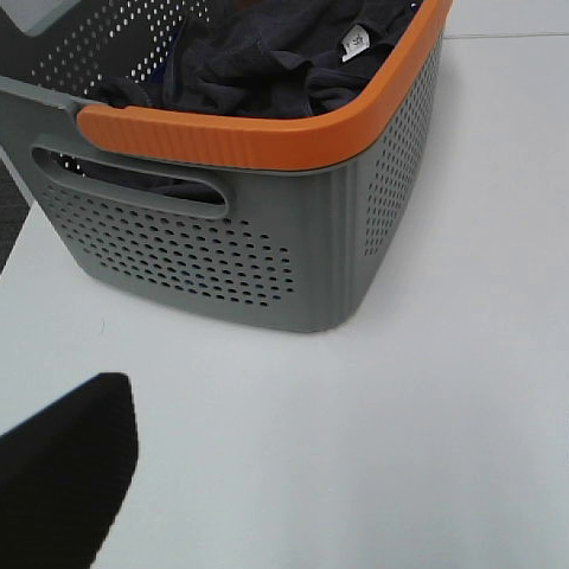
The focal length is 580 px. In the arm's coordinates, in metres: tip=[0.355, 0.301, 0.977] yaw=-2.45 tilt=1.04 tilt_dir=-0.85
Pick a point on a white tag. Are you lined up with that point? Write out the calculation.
White tag: pixel (355, 44)
Where the gripper would land if lowered vertically: below the picture
Gap right in the picture ~ -0.004 m
Gap up in the picture ~ 0.400 m
Picture right, in the arm's axes = (cos(yaw), sin(yaw)) = (cos(-2.45), sin(-2.45)) = (-0.770, -0.638)
Picture up, in the arm's axes = (-sin(yaw), cos(yaw)) = (0.638, -0.770)
Move = gap right * picture right + gap up * picture up = -0.004 * (-0.770, -0.638) + 0.400 * (0.638, -0.770) = (0.258, -0.305) m
Target = tip + move = (0.355, 0.301) + (0.258, -0.305) = (0.613, -0.004) m
Length of the move = sqrt(0.258**2 + (-0.305)**2) = 0.399 m
Lined up (within 0.02 m)? 0.399 >= 0.02, so no
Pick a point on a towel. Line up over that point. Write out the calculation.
Towel: pixel (275, 61)
Where the gripper would land if lowered vertically: below the picture
Gap right in the picture ~ -0.069 m
Gap up in the picture ~ 0.379 m
Picture right, in the arm's axes = (cos(yaw), sin(yaw)) = (cos(-2.45), sin(-2.45)) = (-0.770, -0.638)
Picture up, in the arm's axes = (-sin(yaw), cos(yaw)) = (0.638, -0.770)
Move = gap right * picture right + gap up * picture up = -0.069 * (-0.770, -0.638) + 0.379 * (0.638, -0.770) = (0.295, -0.248) m
Target = tip + move = (0.355, 0.301) + (0.295, -0.248) = (0.650, 0.053) m
Length of the move = sqrt(0.295**2 + (-0.248)**2) = 0.385 m
Lined up already (within 0.02 m)? 0.385 >= 0.02, so no
